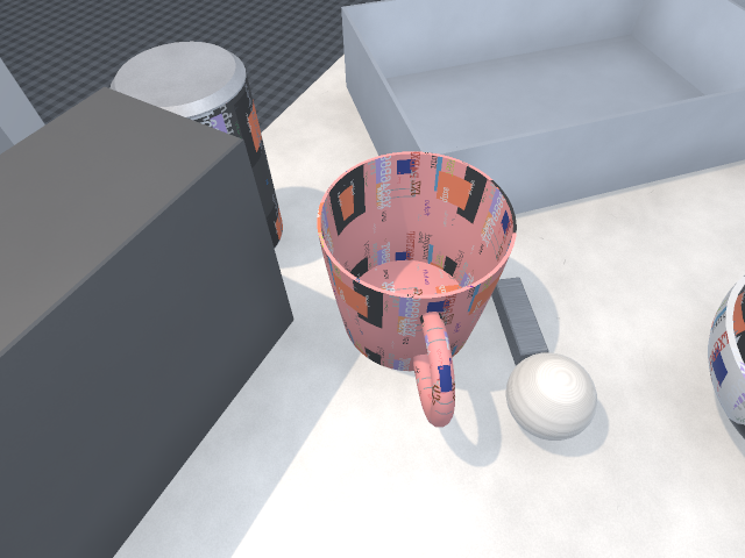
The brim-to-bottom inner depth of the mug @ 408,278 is 0.082 m.
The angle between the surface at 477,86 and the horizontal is 0°.
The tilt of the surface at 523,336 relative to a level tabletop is 1°.
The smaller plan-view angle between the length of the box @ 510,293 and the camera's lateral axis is 82°.
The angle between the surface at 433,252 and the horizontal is 84°.
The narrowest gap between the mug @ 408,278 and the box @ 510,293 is 0.013 m.
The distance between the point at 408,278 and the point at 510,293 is 0.064 m.
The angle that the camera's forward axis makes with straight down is 36°.
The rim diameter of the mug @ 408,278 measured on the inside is 0.090 m.
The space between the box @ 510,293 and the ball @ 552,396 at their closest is 0.007 m.
